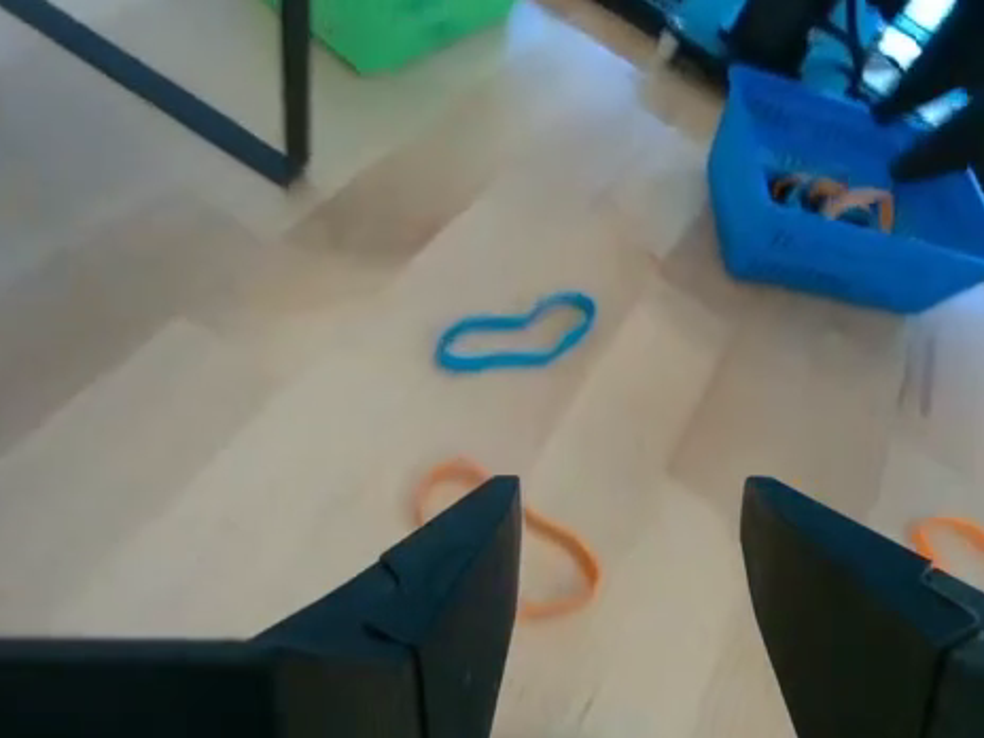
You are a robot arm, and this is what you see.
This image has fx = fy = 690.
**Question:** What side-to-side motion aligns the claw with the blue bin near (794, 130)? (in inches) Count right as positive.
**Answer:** +4.8

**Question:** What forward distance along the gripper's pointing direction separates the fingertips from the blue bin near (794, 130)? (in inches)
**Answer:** 13.0

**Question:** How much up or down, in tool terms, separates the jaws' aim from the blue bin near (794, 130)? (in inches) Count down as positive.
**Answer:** -2.4

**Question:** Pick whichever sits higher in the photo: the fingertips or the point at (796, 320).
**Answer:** the point at (796, 320)

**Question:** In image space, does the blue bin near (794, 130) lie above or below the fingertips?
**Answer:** above

